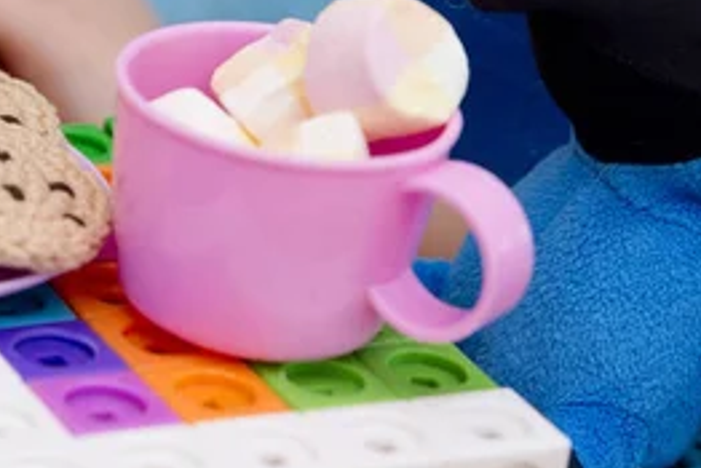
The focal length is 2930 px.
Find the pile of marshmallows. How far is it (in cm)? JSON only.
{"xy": [333, 81], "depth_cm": 57.7}
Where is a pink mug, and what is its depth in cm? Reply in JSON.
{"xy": [290, 225], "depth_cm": 56.0}
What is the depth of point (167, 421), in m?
0.55
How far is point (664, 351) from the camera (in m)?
0.63
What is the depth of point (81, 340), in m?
0.58
